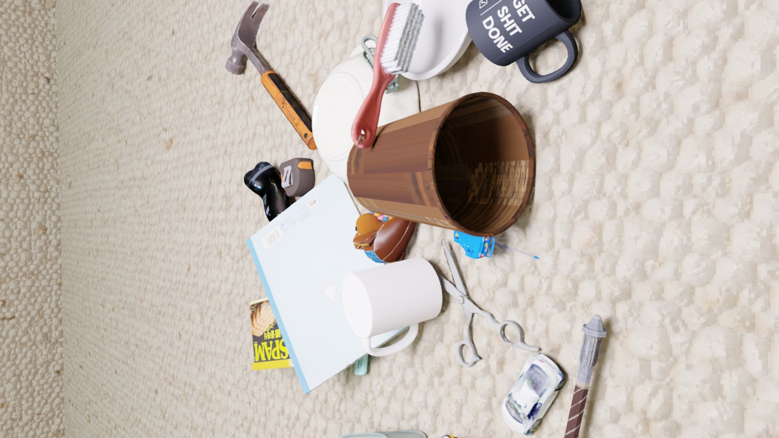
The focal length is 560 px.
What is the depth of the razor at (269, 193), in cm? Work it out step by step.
Edges: (255, 166), (283, 210)
Physical size across the view ≈ 8.3 cm
Size in pixels = √((283 - 255)² + (210 - 166)²) = 52 px
Depth = focal length × physical size / size in pixels = 560 × 8.3 / 52 = 89.4 cm
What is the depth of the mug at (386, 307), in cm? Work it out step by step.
Edges: (346, 317), (442, 291)
Physical size across the view ≈ 11.5 cm
Size in pixels = √((442 - 346)² + (317 - 291)²) = 99 px
Depth = focal length × physical size / size in pixels = 560 × 11.5 / 99 = 65.1 cm
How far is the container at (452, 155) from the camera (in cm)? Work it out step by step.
Edges: (347, 163), (535, 163)
Physical size across the view ≈ 19.5 cm
Size in pixels = 535 - 347 = 188 px
Depth = focal length × physical size / size in pixels = 560 × 19.5 / 188 = 58.1 cm
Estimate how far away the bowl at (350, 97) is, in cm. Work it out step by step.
Edges: (328, 169), (416, 82)
Physical size across the view ≈ 15.9 cm
Size in pixels = √((416 - 328)² + (169 - 82)²) = 124 px
Depth = focal length × physical size / size in pixels = 560 × 15.9 / 124 = 71.8 cm
